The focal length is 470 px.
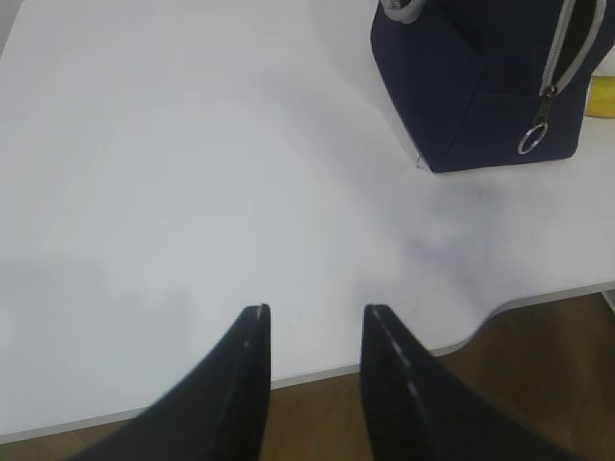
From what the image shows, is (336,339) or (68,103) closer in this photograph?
(336,339)

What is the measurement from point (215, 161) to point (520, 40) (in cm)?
29.0

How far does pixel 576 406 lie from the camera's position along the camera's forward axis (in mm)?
1079

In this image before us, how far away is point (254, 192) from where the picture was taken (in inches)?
17.79

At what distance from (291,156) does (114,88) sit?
0.769 feet

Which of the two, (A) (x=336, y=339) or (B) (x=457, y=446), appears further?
(A) (x=336, y=339)

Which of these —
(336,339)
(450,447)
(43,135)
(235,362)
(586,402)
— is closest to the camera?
(450,447)

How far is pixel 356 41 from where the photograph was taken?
0.608m

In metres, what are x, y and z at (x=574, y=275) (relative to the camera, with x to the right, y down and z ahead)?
(0.221, 0.050, 0.395)

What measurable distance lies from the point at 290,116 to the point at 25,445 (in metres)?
0.373

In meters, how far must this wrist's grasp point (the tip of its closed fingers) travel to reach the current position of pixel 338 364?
0.244

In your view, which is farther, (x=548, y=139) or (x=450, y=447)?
(x=548, y=139)

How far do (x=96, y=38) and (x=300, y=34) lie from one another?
0.262 metres

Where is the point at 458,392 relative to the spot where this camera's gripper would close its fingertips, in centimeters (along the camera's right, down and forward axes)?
(2.3, -0.6, -4.0)

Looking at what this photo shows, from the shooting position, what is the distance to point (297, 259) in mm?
405

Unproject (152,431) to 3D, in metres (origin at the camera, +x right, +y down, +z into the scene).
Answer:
(-0.022, 0.030, 0.067)

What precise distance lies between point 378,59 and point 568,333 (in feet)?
3.182

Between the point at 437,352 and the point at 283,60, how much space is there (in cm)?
39.4

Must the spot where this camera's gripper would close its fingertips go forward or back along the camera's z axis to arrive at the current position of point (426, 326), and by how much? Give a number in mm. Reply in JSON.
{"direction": "forward", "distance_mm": 248}

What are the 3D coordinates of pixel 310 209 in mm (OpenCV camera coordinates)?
(3, -5, 438)

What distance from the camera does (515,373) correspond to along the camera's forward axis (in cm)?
112.5

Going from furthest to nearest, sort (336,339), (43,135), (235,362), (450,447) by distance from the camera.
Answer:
(43,135) → (336,339) → (235,362) → (450,447)

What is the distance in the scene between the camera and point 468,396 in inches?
3.10

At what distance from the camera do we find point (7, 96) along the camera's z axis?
54.4 centimetres

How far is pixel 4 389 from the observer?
339 millimetres

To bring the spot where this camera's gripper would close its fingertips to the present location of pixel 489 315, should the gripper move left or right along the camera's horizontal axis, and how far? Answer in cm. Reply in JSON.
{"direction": "right", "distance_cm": 14.1}

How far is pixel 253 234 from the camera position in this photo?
0.421 meters
